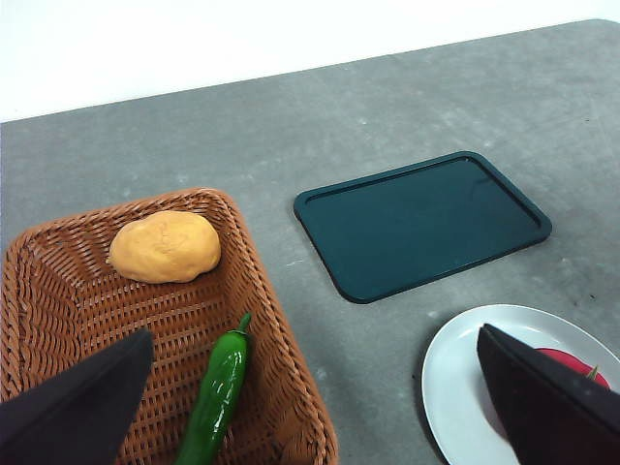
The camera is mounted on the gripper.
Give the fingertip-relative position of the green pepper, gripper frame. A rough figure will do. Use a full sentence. The fingertips will meet the green pepper after a gripper-frame move of 77 mm left, 154 mm down and 161 mm forward.
